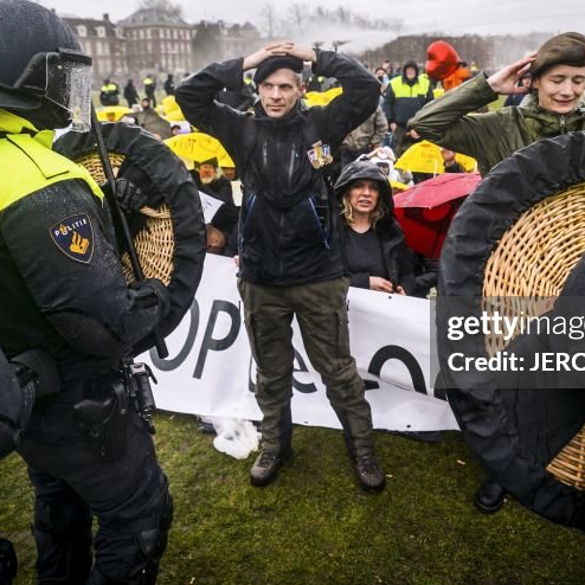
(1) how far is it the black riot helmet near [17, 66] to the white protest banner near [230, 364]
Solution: My estimate is 1.67 metres.
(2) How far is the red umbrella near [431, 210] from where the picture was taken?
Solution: Maybe 2.81 metres.
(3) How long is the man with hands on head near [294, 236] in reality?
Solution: About 1.69 metres, I think.
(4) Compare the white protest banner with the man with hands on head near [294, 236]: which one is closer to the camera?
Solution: Looks like the man with hands on head.
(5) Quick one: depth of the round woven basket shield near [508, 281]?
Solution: The camera is 1.37 metres from the round woven basket shield near [508, 281].
